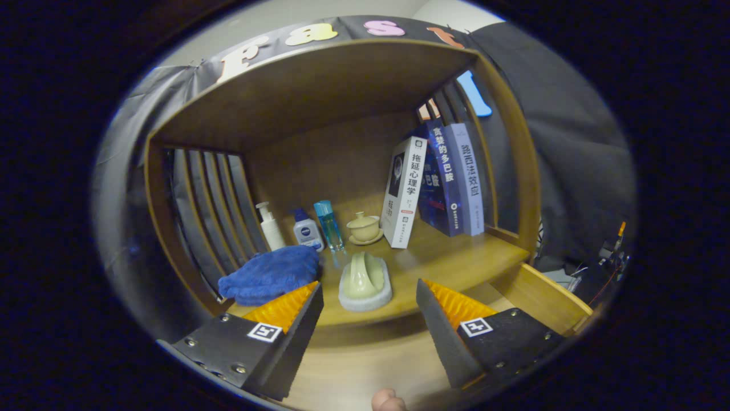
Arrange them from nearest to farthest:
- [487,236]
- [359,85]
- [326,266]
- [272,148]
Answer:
[359,85]
[487,236]
[326,266]
[272,148]

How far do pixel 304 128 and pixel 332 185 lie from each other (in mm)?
204

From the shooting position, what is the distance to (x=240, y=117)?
0.784 feet

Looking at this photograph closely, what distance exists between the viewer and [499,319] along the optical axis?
0.060 meters

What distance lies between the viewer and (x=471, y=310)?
0.282 feet

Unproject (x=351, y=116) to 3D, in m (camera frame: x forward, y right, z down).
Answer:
(0.442, -0.047, -0.299)

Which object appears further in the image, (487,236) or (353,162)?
(353,162)

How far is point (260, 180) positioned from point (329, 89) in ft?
1.184

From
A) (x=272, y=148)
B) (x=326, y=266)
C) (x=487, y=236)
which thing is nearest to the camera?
(x=487, y=236)

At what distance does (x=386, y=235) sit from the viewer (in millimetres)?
433

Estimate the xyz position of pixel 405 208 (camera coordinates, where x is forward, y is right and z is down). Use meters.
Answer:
(0.356, 0.071, -0.011)

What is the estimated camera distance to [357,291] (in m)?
0.214

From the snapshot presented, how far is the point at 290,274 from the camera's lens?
0.246 metres

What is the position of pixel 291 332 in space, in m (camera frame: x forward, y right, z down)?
(0.070, -0.039, 0.070)

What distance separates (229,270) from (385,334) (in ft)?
1.045

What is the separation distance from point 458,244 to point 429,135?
247mm

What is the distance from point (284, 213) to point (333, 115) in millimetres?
339

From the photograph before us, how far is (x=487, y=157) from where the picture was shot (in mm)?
266

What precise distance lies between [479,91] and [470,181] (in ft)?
2.191

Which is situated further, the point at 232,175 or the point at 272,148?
the point at 272,148

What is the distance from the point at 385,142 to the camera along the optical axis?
1.649 feet

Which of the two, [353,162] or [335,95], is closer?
[335,95]

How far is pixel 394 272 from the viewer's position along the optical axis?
29.5 cm
